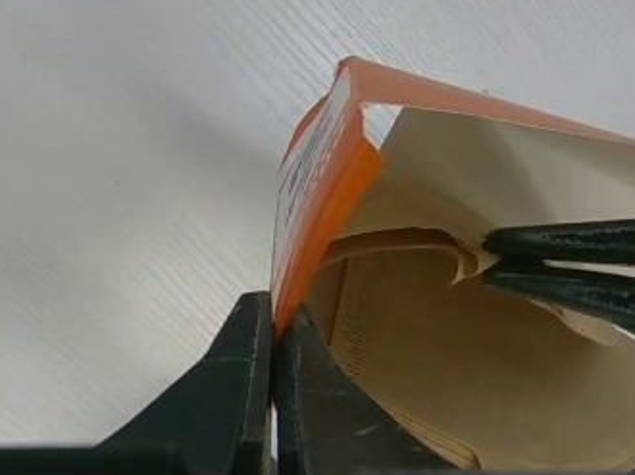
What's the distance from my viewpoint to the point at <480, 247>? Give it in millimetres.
~176 millimetres

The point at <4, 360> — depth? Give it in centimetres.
~33.6 centimetres

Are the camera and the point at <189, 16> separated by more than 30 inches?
No

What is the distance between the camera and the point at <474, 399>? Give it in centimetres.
~19.1 centimetres

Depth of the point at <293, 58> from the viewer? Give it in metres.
~0.356 metres

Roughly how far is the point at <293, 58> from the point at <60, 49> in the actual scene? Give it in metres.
~0.107 metres

